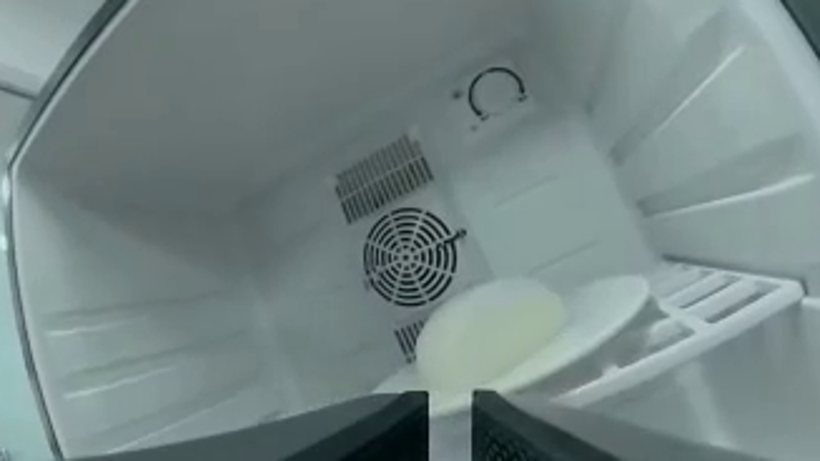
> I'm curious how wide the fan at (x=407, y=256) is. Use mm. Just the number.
81
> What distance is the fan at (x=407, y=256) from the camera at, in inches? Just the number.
12.2
